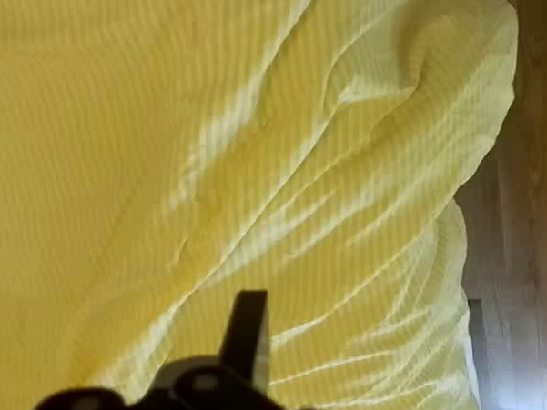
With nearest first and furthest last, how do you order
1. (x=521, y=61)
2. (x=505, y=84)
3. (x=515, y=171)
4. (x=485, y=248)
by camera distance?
(x=505, y=84)
(x=521, y=61)
(x=515, y=171)
(x=485, y=248)

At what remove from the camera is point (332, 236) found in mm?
558

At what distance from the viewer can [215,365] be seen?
12.0 centimetres

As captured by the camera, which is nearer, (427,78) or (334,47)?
(334,47)

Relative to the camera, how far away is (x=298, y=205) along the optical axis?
537mm

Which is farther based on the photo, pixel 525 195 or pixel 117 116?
pixel 525 195

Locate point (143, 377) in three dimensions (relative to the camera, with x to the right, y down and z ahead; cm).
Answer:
(-11.4, 15.3, 59.7)

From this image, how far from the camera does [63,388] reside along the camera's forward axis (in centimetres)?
67.1

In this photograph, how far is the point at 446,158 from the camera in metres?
0.57

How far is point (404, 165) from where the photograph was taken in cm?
54.4

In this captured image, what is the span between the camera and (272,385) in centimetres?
61.4

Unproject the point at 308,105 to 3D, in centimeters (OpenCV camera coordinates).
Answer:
(2.6, -7.2, 48.9)

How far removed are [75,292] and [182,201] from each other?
0.19 metres

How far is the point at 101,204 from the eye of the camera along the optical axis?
1.943 feet

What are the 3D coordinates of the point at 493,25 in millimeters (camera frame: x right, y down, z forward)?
(203, -166, 608)

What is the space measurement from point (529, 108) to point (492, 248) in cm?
35.5

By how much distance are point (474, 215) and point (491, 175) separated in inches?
4.35

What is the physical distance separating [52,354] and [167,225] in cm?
24.3

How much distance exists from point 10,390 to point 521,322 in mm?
1292

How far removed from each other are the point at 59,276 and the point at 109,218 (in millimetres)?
91

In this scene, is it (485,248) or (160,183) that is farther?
(485,248)

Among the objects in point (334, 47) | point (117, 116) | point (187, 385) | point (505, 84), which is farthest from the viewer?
point (505, 84)

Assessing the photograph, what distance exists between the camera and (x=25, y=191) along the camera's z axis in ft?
2.00
